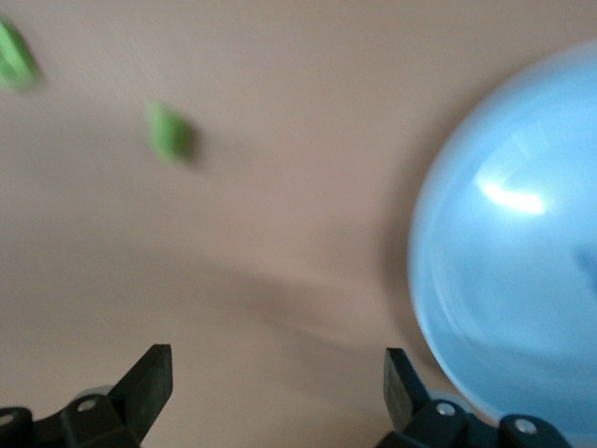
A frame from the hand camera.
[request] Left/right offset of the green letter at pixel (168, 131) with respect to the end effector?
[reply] 6.3cm to the left or so.
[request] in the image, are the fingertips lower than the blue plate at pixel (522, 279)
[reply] Yes.
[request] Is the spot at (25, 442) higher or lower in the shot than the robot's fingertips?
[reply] The spot at (25, 442) is lower in the shot.
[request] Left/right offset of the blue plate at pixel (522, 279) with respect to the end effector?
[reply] 12.9cm to the right or so.
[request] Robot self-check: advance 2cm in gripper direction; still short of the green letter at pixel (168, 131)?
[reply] Yes
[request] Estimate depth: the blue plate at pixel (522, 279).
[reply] Looks like 19.3cm.
